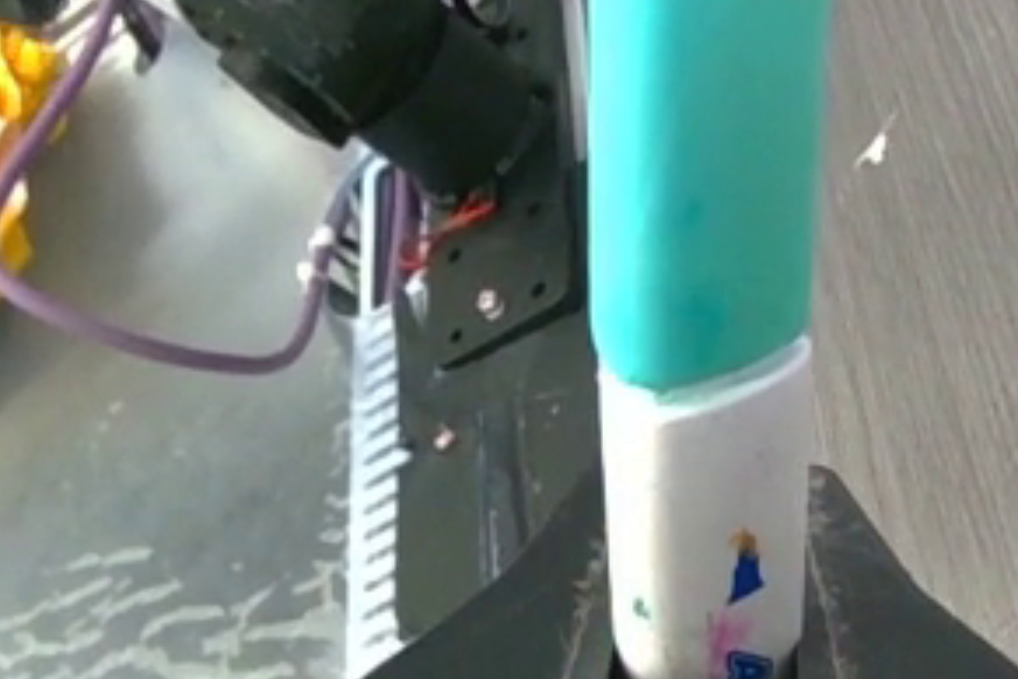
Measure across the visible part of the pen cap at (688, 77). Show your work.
Real size ≈ 1.1 cm
Edge pixels: (589, 77), (823, 77)
Apparent size = 823 - 589 = 234 px
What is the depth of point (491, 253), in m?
0.578
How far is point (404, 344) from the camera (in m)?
0.594
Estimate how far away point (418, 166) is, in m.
0.580
